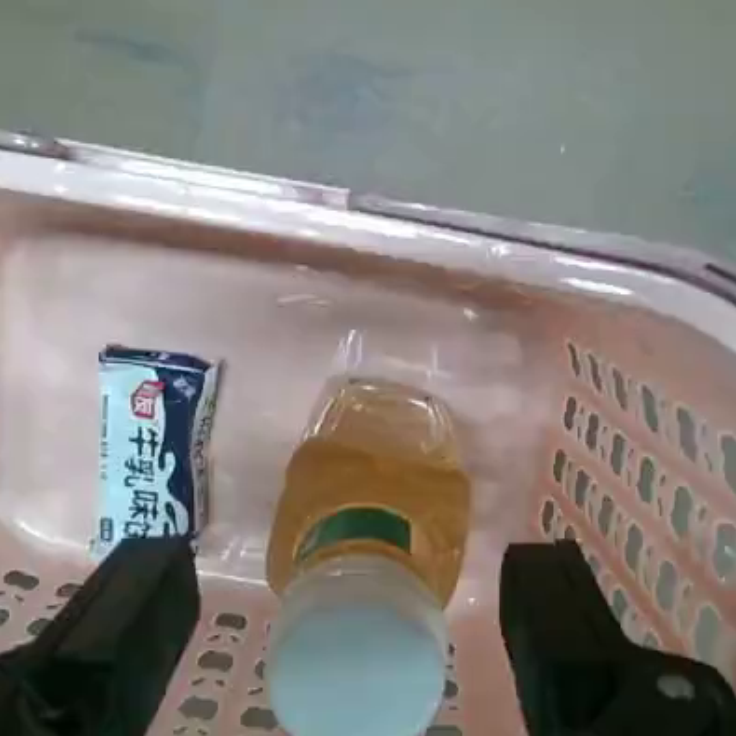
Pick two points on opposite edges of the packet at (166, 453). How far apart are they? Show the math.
Physical span ≈ 4.2 cm
Edge pixels: (101, 451), (207, 455)
Span in pixels = √((207 − 101)² + (455 − 451)²) = 106 px
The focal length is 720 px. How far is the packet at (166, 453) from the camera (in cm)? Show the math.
Depth = focal length × physical span / span in pixels = 720 × 4.2 / 106 = 28.5 cm
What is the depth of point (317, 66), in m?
0.290
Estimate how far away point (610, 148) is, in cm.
29.5
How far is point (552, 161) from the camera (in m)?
0.296
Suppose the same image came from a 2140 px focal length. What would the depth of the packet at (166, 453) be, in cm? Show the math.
Depth = focal length × physical span / span in pixels = 2140 × 4.2 / 106 = 84.8 cm
